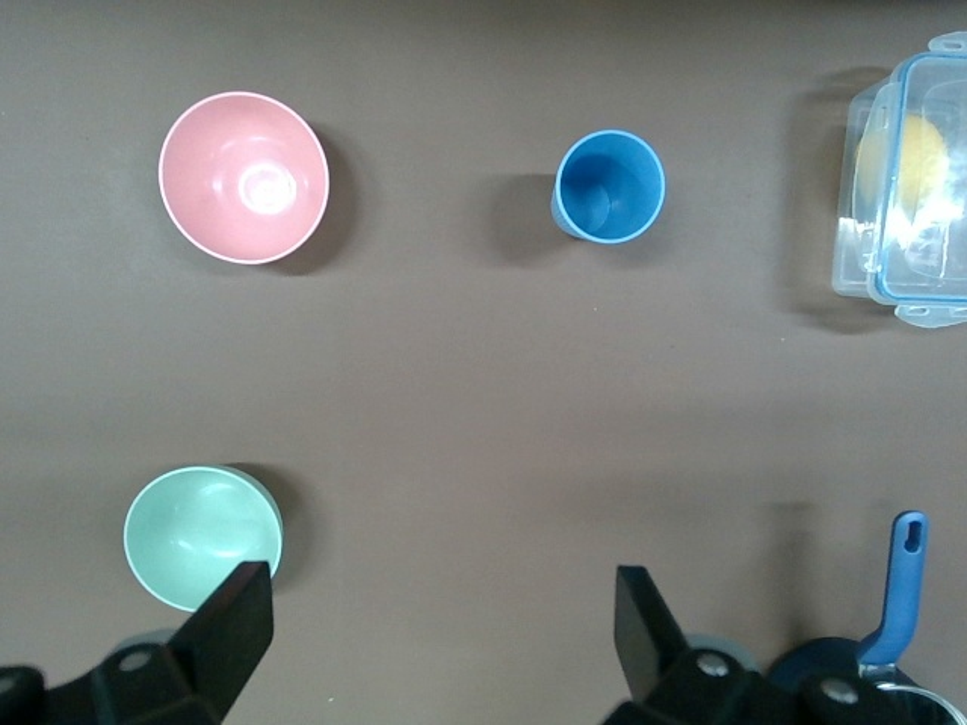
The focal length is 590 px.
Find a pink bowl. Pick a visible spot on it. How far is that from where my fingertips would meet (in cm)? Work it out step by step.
Where the fingertips would meet: at (448, 577), depth ≈ 16.4 cm
Pink bowl: at (244, 169), depth ≈ 51.0 cm
Forward = object depth − fingertip depth = 51.0 − 16.4 = 34.6 cm
Right of the fingertips ≈ -20.3 cm
Down from the fingertips ≈ -23.1 cm
Straight-line distance = √(forward² + right² + down²) = √(34.6² + (-20.3)² + (-23.1)²) = 46.3 cm
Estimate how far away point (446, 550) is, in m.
0.575
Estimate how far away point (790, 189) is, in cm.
54.8
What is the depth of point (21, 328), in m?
0.525
